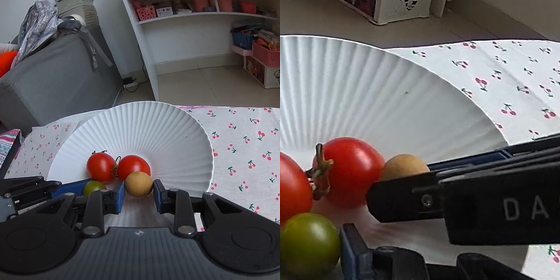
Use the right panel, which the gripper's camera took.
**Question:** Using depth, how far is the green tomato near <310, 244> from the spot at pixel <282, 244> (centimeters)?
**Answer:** 1.1 cm

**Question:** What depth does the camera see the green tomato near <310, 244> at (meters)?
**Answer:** 0.133 m

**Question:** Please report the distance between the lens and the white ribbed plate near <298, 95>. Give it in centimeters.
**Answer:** 22.6 cm

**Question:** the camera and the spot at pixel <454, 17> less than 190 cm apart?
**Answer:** yes

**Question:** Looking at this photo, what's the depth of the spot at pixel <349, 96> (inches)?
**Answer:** 9.3 in

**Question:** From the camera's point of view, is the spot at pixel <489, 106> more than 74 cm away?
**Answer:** no

